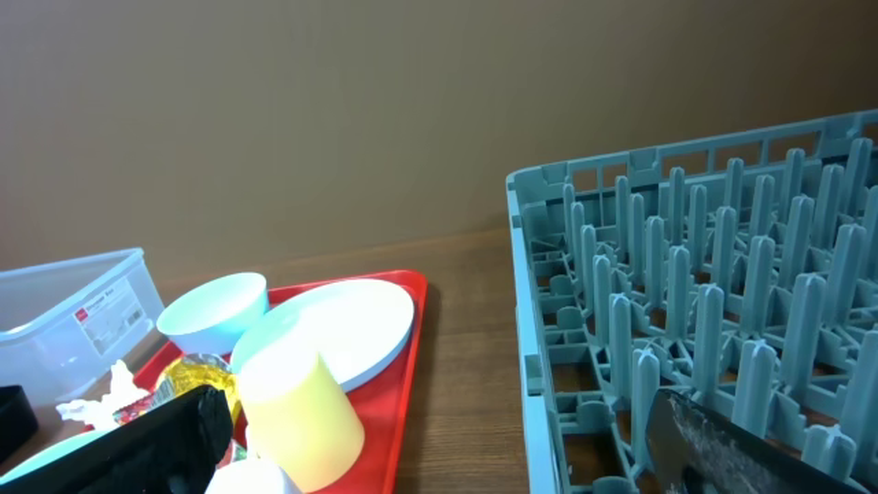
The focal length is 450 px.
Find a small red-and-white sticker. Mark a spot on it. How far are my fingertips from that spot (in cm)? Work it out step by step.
Where the fingertips would meet: pixel (433, 409), depth ≈ 9.5 cm
Small red-and-white sticker: pixel (107, 319), depth ≈ 49.6 cm
Forward = object depth - fingertip depth = 49.6 - 9.5 = 40.1 cm
Right of the fingertips ≈ -36.8 cm
Down from the fingertips ≈ 4.8 cm
Total distance = sqrt(forward^2 + right^2 + down^2) = sqrt(40.1^2 + (-36.8)^2 + 4.8^2) = 54.6 cm
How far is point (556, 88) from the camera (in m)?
0.541
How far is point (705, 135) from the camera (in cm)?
54.6
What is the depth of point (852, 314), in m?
0.310
